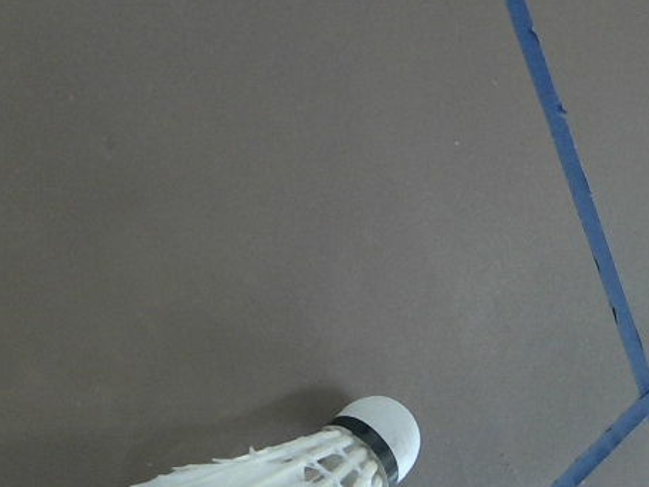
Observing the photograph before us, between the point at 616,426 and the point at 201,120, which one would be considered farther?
the point at 616,426

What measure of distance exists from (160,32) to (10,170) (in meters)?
0.056

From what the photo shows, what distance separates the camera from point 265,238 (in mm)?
204

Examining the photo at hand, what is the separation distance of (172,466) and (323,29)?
0.140m

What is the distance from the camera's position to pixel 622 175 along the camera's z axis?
0.289 m

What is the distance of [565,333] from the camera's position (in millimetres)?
273

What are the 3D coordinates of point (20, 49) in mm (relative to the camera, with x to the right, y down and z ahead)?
(-77, -49, 169)

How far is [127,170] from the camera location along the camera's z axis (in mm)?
182

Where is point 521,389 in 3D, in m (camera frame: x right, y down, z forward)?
(0.076, 0.057, 0.261)

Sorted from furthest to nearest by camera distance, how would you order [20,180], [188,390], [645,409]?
[645,409] > [188,390] > [20,180]

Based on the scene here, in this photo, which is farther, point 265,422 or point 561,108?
point 561,108

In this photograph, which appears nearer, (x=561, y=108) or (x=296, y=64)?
(x=296, y=64)

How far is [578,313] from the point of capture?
0.277 meters

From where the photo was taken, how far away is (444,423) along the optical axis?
241 mm

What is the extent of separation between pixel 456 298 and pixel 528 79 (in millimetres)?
89

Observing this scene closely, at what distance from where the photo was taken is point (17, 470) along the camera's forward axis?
168 mm

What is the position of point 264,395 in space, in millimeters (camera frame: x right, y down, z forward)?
(-19, 47, 204)

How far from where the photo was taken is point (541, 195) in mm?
264

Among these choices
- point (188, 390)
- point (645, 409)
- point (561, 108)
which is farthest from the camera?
point (645, 409)

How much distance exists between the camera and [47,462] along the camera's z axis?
0.171 m

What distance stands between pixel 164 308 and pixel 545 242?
15.4cm

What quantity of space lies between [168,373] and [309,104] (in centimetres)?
9.2

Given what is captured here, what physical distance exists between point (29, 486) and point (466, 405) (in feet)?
0.493
